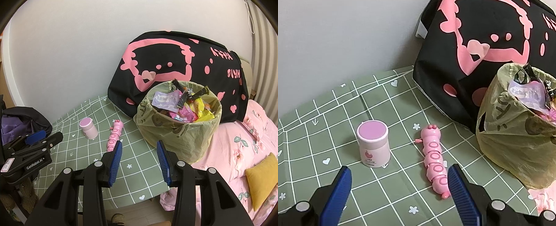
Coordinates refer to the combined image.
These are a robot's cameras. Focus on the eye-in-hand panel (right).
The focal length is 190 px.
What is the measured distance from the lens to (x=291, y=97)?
340mm

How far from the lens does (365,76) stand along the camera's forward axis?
402 mm

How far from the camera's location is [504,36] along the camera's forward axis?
0.385 metres

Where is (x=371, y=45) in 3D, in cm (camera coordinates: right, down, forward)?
(-9.6, -14.8, 38.5)

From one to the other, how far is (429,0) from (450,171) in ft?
1.342

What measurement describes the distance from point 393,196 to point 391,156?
3.20 inches

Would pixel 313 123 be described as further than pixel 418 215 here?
Yes

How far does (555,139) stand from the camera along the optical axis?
235mm

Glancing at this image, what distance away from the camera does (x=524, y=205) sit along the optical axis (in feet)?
0.873

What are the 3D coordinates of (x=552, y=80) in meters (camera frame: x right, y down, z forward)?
(0.327, -0.082, 0.361)

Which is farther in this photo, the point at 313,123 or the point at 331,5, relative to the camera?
the point at 313,123

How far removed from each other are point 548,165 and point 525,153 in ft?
0.169

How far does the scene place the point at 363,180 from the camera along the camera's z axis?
28.6 cm

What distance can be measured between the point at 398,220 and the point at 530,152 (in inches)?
9.30

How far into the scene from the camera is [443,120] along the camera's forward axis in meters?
0.388

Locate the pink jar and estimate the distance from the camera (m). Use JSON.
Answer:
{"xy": [372, 147], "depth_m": 0.280}

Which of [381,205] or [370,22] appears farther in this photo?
[370,22]

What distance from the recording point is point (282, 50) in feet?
0.921
